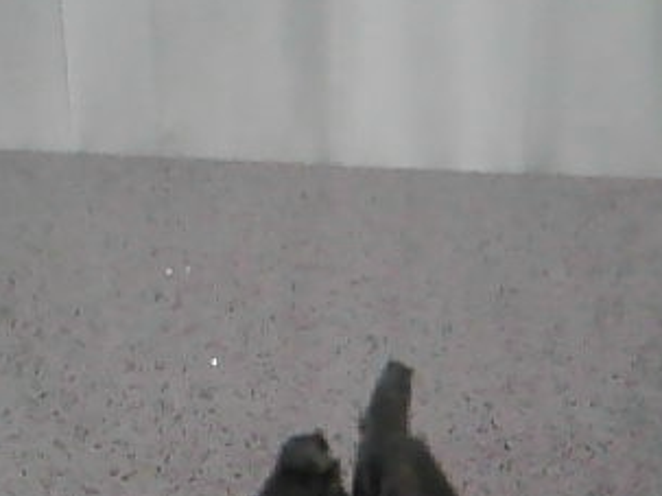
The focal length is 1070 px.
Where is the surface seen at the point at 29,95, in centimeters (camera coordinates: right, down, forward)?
(-21.5, -10.9, 77.7)

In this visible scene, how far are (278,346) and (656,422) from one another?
0.625ft

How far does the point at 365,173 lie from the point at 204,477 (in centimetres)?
35.9

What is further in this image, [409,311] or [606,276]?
[606,276]

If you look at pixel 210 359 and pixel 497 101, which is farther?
pixel 497 101

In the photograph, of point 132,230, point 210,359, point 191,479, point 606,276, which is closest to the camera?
point 191,479

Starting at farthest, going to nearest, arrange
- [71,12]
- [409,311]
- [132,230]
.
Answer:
[71,12] > [132,230] > [409,311]

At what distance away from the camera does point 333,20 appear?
742 mm

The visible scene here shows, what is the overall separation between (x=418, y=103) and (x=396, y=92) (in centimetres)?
1.8

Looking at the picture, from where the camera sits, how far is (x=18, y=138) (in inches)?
31.21

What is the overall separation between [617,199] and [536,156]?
0.234 feet

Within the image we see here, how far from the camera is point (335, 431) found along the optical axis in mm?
485

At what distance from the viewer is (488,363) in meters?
0.541

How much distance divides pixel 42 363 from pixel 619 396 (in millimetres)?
283

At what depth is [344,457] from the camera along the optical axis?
467 mm

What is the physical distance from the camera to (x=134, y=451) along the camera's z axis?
471mm

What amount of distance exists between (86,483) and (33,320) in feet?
0.481

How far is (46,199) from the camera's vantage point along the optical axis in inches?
28.09

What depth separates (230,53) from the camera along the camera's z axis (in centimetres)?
75.0

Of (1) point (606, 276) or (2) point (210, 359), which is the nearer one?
(2) point (210, 359)

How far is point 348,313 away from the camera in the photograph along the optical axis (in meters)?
0.584

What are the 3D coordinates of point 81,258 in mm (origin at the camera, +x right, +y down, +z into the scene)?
(-146, 7, 637)

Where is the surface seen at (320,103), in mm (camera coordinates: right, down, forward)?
(-8, -103, 768)
